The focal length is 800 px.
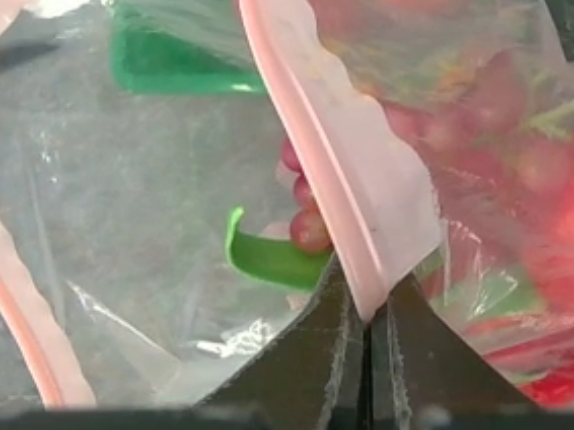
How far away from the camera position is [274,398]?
3.24 inches

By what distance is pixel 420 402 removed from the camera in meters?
0.08

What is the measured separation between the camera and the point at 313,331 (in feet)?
0.33

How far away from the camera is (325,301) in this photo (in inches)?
4.49

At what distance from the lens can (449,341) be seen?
0.10 m

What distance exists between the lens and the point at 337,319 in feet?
0.35

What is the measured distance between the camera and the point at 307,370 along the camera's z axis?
9.0 centimetres
